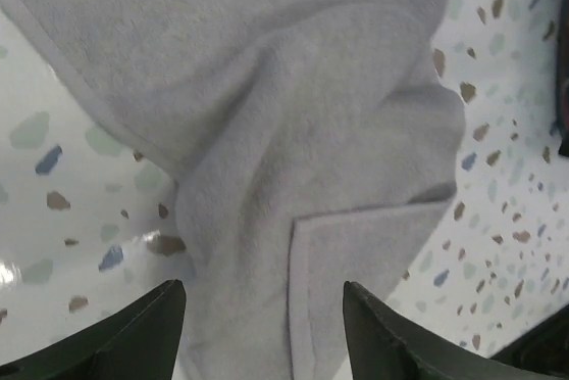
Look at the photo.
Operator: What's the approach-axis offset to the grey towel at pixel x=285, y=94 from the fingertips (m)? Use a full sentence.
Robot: Along the tool axis, the grey towel at pixel x=285, y=94 sits beyond the tool tip by 0.109 m.
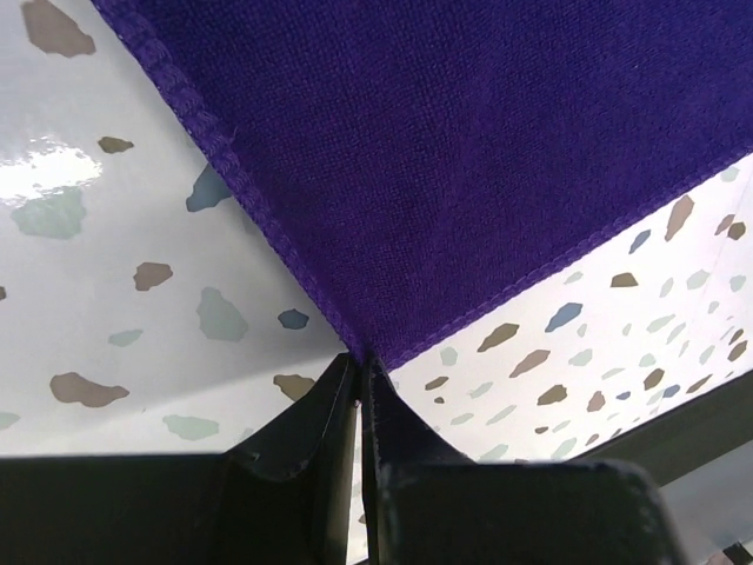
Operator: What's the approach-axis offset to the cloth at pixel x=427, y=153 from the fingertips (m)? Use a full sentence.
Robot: Along the tool axis, the cloth at pixel x=427, y=153 sits beyond the tool tip by 0.030 m.
